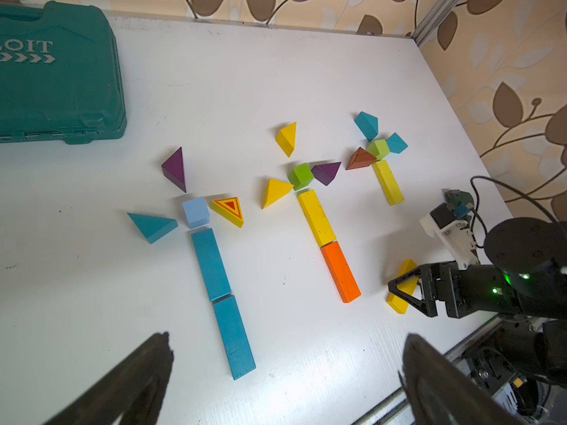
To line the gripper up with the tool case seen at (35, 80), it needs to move 12.1 in to the left.
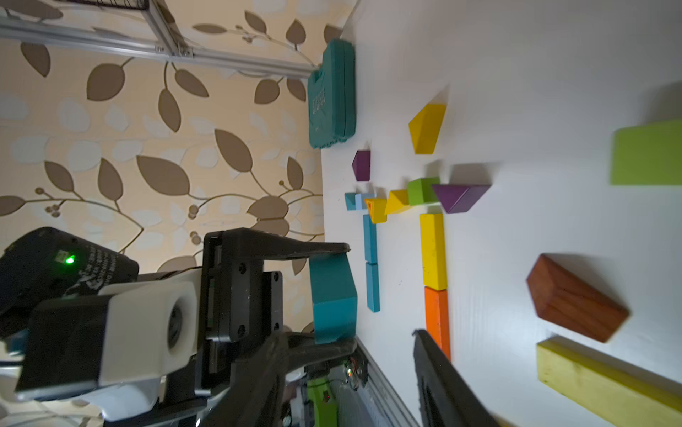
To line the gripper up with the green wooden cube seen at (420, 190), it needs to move 3.5 in to the right.
